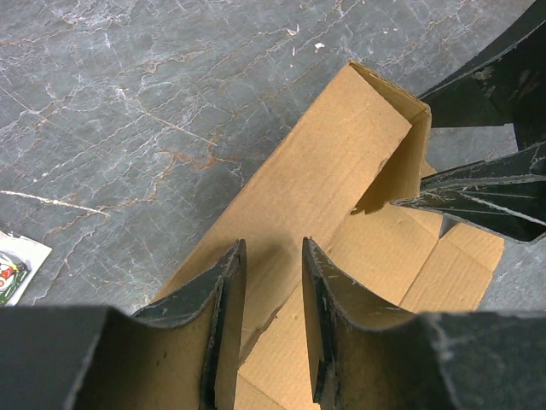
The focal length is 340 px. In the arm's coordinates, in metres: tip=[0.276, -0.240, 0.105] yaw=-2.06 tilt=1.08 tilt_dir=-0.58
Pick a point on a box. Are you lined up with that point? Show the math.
Box: pixel (351, 157)
Going straight down, the gripper lands at: (271, 250)
Error right in the image: about 0.041 m
Error up in the image: about 0.048 m
Image right, in the arm's axes = (cos(yaw), sin(yaw)) = (cos(-2.06), sin(-2.06)) = (-0.470, -0.883)
Image up, in the arm's axes = (-sin(yaw), cos(yaw)) = (0.883, -0.470)
Move = error right * image right + error up * image up = 0.041 * (-0.470, -0.883) + 0.048 * (0.883, -0.470) = (0.023, -0.059) m
Target = tip + move = (0.276, -0.240) + (0.023, -0.059) = (0.299, -0.299) m
Length of the move = sqrt(0.023^2 + (-0.059)^2) = 0.063 m
Lined up (within 0.02 m)? 0.063 >= 0.02, so no
